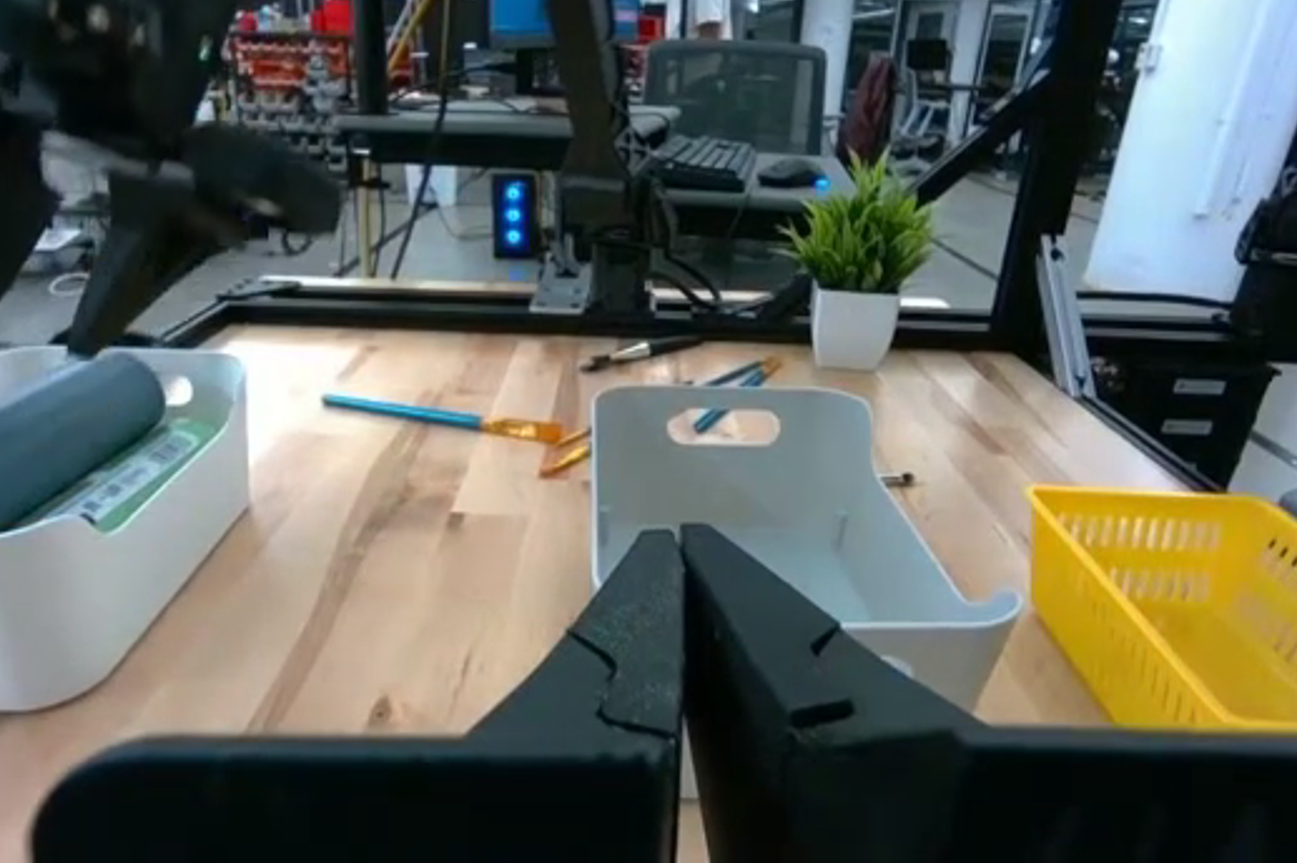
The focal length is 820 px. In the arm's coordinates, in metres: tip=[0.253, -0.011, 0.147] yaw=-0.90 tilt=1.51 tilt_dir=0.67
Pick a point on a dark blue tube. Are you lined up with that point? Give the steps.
Dark blue tube: pixel (16, 450)
Spot straight below the gripper: below the picture
Gap right in the picture ≈ -0.256 m
Gap up in the picture ≈ 0.215 m
Picture right, in the arm's axes = (cos(yaw), sin(yaw)) = (cos(-0.90), sin(-0.90)) = (0.622, -0.783)
Picture up, in the arm's axes = (-sin(yaw), cos(yaw)) = (0.783, 0.622)
Move = gap right × picture right + gap up × picture up = -0.256 × (0.622, -0.783) + 0.215 × (0.783, 0.622) = (0.009, 0.334) m
New position = tip + move = (0.253, -0.011) + (0.009, 0.334) = (0.262, 0.323) m
Distance to move = √(0.009² + 0.334²) = 0.334 m
Lined up (within 0.02 m)? 0.334 ≥ 0.02, so no
